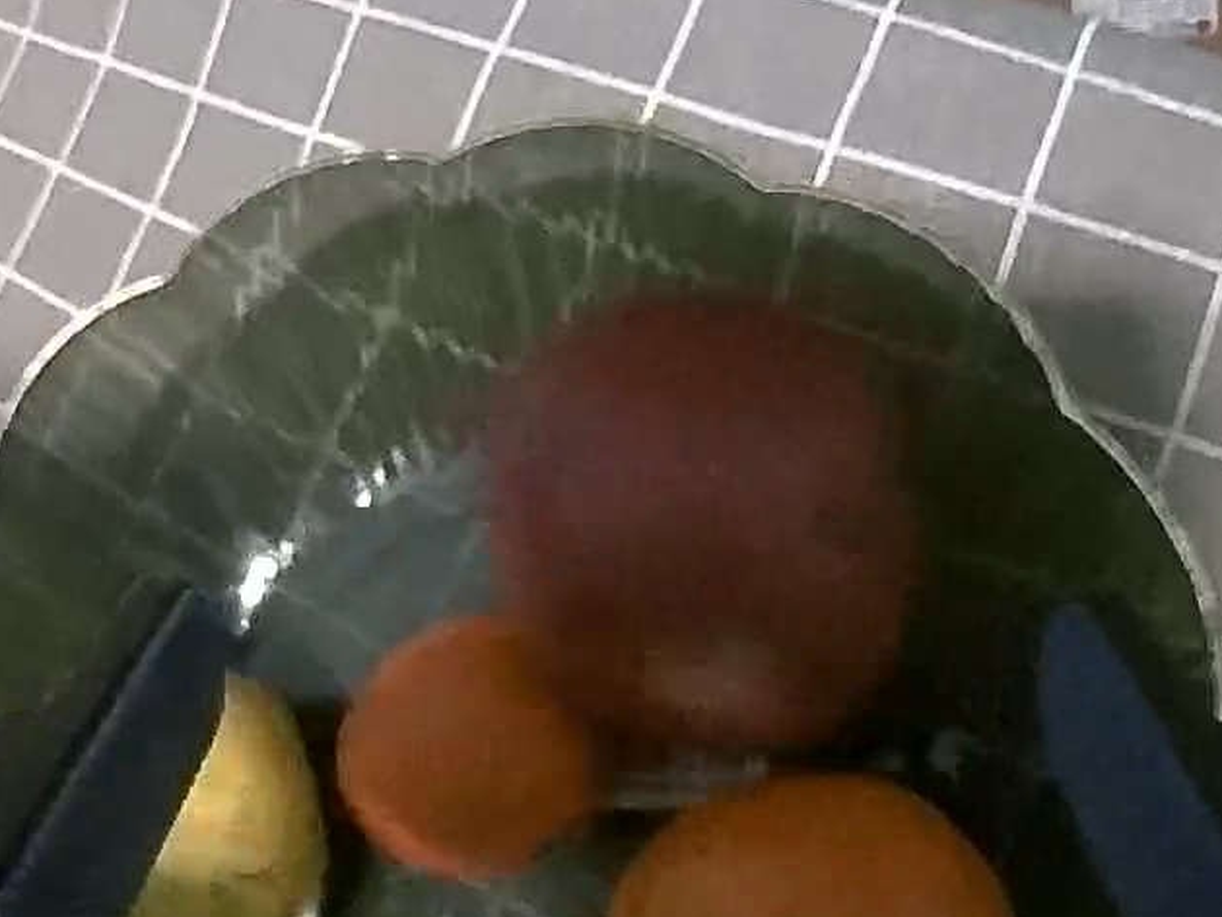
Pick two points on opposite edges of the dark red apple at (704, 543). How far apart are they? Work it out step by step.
Actual span ≈ 6.9 cm
Endpoints: (690, 295), (716, 750)
Span in the image = √((716 - 690)² + (750 - 295)²) = 456 px
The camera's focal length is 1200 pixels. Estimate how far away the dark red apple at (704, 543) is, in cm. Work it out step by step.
Depth = focal length · actual span / span in the image = 1200 · 6.9 / 456 = 18.2 cm
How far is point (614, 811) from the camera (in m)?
0.207
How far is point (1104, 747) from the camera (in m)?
0.092
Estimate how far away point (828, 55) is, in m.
0.243
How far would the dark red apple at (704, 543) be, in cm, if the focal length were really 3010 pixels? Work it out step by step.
Depth = focal length · actual span / span in the image = 3010 · 6.9 / 456 = 45.5 cm
